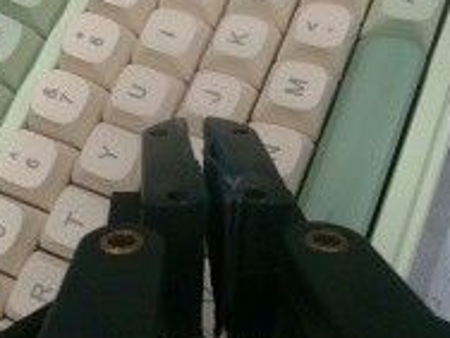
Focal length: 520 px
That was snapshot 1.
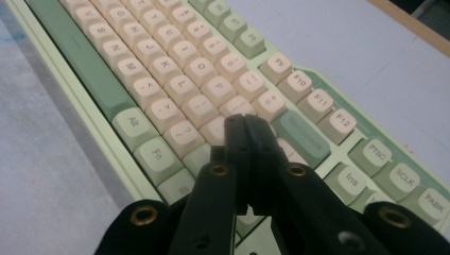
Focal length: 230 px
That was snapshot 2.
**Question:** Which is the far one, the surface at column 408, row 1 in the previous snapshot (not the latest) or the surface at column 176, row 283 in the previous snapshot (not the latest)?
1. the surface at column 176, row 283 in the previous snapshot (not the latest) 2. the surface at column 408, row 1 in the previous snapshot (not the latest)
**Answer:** 2.

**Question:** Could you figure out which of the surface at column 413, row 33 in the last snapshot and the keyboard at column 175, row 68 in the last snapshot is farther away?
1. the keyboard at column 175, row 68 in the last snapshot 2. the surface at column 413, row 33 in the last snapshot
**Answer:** 2.

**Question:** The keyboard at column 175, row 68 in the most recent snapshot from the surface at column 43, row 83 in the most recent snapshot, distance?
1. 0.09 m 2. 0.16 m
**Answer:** 1.

